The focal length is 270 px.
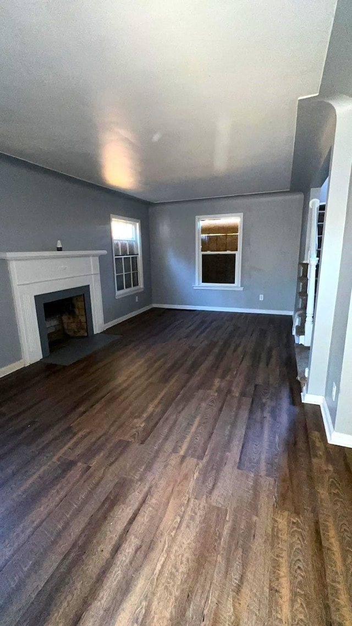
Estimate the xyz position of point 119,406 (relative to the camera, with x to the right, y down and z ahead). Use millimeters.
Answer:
(-541, 900, 2590)

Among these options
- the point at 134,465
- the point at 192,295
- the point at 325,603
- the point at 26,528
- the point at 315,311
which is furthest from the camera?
the point at 192,295

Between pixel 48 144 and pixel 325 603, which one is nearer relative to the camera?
pixel 325 603

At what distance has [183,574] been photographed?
122 cm

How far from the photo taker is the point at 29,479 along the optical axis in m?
1.77

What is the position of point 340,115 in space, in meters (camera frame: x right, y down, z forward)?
(1.21, -1.45, 1.98)

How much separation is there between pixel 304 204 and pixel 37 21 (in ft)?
15.3

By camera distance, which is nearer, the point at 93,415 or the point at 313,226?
the point at 93,415

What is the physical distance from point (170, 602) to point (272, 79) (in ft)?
9.22

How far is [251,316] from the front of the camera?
577 cm

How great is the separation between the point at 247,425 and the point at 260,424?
0.11 m

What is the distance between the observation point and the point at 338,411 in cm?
198

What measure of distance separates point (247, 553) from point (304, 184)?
4.80m

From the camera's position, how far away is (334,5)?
1153mm

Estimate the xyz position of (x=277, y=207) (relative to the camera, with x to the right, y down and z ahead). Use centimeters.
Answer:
(205, -213, 545)

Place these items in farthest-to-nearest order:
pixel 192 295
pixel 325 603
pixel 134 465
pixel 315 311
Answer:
pixel 192 295 → pixel 315 311 → pixel 134 465 → pixel 325 603

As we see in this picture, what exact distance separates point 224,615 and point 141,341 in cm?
353

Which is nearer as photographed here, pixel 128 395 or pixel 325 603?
pixel 325 603

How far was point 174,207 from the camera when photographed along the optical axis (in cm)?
621

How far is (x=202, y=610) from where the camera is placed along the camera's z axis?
1090mm

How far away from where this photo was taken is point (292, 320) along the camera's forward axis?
17.1 feet

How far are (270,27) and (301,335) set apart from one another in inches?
120

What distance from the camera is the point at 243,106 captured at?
6.68ft
